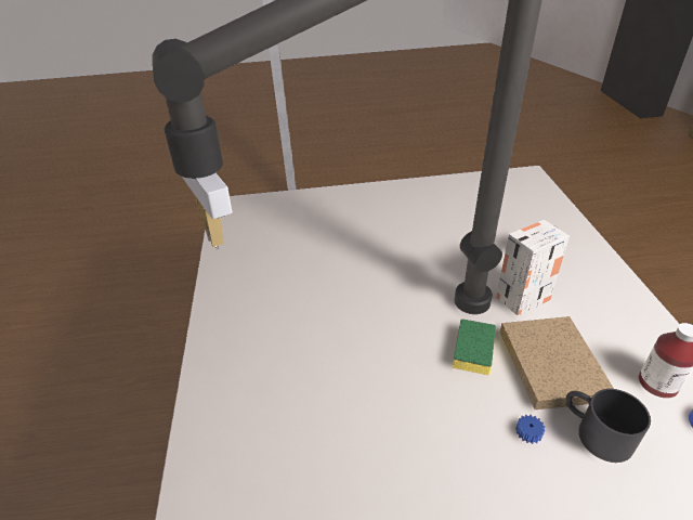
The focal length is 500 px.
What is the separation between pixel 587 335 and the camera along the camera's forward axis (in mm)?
1007

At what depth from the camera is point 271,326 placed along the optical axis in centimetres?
106.3

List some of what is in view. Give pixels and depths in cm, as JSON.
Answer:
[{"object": "box", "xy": [531, 267], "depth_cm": 97.1}, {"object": "bottle", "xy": [669, 363], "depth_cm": 83.9}, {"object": "mug", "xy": [616, 417], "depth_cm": 84.6}, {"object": "sponge", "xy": [474, 347], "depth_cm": 95.4}]

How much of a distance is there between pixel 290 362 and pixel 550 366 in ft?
1.61

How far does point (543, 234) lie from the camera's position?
984 mm

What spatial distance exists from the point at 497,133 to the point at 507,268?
31.8cm

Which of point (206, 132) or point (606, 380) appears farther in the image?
point (606, 380)

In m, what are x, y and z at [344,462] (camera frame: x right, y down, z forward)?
(-0.003, 0.332, 0.818)

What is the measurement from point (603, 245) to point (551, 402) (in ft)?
1.76

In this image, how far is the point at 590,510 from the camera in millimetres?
742

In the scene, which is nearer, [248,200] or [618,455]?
[618,455]

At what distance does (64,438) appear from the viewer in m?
1.74

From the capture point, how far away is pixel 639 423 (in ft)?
2.63

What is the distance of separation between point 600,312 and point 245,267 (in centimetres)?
80.9

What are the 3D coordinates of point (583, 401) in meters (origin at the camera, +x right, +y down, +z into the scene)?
(0.415, 0.248, 0.874)

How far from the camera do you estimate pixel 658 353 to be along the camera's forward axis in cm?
85.2

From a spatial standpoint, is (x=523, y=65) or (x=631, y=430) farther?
(x=631, y=430)

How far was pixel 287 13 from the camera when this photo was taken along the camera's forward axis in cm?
60.7
